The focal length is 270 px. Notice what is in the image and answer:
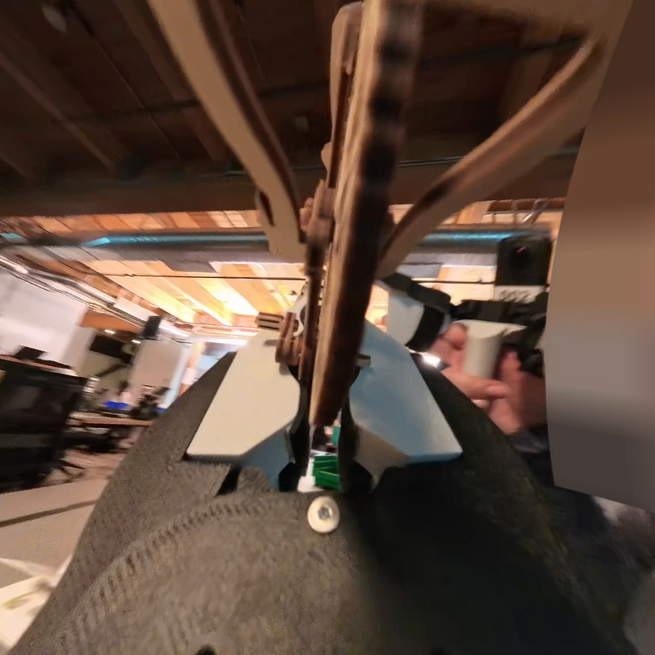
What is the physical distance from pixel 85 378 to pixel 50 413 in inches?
10.29

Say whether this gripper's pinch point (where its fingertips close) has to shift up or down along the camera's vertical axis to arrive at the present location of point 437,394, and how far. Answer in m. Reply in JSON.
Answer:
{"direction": "down", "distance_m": 0.035}

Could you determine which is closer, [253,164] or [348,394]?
[253,164]

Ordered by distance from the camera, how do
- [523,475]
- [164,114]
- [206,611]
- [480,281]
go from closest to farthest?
1. [206,611]
2. [523,475]
3. [164,114]
4. [480,281]

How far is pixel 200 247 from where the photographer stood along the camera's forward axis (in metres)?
3.143

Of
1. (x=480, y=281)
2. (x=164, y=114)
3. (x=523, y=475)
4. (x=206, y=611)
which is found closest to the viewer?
(x=206, y=611)

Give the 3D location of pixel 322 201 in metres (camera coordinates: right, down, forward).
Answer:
(-0.001, -0.029, 0.064)

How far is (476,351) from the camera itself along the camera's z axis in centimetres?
21.2

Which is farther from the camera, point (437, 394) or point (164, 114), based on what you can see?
point (164, 114)

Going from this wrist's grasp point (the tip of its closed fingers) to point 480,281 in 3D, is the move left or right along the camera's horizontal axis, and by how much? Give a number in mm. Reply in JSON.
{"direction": "right", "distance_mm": 2038}

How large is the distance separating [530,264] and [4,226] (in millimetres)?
5959

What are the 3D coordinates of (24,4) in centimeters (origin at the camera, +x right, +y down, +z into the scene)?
(-219.2, -233.0, 198.5)

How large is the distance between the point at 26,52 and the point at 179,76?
4.264 feet

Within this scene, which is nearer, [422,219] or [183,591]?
[183,591]

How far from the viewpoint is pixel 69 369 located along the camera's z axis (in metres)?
3.813

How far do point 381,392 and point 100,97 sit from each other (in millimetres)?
3860

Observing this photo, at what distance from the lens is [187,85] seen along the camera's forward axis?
7.008ft

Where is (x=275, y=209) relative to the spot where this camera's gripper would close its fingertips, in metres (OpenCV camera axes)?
(-0.013, -0.013, -0.087)

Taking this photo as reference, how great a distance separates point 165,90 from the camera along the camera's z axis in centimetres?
239.8

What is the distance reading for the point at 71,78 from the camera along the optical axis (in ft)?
7.888

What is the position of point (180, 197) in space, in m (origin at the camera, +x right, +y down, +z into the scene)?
(-1.535, -1.357, 2.865)

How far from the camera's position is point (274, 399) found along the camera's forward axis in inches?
3.06

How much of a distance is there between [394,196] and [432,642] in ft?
9.100

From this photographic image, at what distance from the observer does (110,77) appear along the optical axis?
93.02 inches

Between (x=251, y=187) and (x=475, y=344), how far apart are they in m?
2.971

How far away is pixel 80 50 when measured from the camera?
7.236ft

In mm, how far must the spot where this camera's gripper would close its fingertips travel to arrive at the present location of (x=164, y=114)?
3507
